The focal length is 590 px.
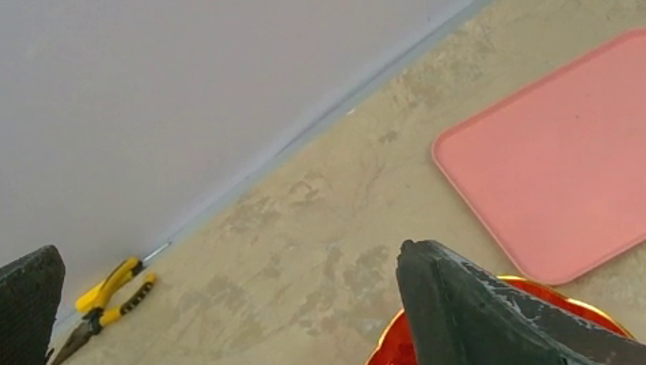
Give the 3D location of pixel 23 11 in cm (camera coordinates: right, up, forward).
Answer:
(-27.4, 15.7, 50.6)

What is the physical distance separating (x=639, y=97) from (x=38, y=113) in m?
0.646

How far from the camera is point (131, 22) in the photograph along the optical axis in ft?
1.870

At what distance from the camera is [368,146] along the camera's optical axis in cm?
73.6

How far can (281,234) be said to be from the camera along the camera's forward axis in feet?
2.296

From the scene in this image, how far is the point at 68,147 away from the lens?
1.988 ft

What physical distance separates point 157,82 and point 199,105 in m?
0.064

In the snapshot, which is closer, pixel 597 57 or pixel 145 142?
pixel 145 142

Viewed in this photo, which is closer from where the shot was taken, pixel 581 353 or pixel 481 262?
pixel 581 353

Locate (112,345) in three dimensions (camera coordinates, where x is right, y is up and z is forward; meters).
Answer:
(-0.249, -0.192, 0.679)

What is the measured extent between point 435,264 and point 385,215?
0.553 metres

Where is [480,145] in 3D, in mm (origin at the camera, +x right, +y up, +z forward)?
(179, 44, 692)

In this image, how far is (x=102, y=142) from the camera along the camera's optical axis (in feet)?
2.060

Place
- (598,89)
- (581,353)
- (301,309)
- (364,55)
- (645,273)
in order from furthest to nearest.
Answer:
(364,55) > (598,89) > (301,309) > (645,273) > (581,353)

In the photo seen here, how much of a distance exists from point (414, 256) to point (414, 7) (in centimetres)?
69.6

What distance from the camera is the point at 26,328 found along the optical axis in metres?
0.117

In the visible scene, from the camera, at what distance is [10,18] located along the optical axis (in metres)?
0.502

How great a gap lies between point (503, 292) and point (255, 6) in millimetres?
587

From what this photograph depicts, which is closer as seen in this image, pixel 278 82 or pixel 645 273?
pixel 645 273

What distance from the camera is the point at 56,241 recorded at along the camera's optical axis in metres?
0.664

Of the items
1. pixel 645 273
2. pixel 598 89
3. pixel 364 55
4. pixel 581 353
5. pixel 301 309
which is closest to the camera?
pixel 581 353

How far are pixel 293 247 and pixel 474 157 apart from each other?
0.232 m

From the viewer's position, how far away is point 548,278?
592 millimetres
